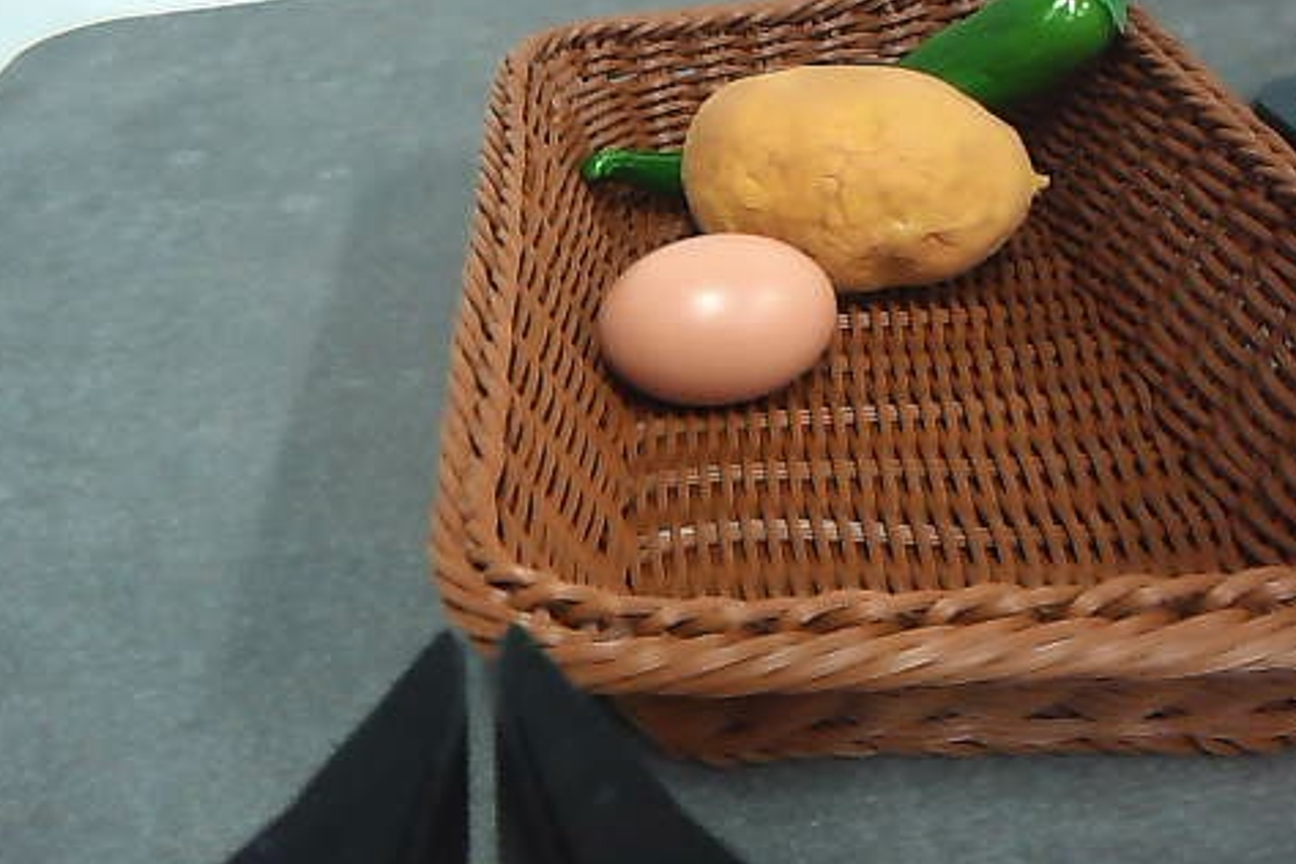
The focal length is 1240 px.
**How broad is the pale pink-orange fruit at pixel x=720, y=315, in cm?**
That'd be about 6 centimetres.

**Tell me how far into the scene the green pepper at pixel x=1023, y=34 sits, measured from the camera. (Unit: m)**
Estimated at 0.36 metres.

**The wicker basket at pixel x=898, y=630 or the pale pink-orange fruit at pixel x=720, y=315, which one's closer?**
Pretty sure it's the wicker basket.

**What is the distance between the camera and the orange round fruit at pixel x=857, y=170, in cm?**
Maybe 32 centimetres.

